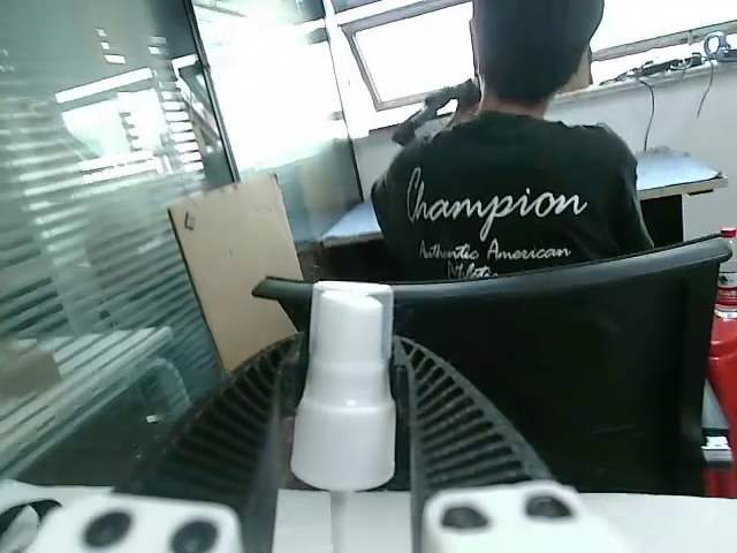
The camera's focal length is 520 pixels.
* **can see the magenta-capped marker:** no
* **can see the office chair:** yes
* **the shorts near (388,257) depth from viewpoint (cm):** no shorts visible
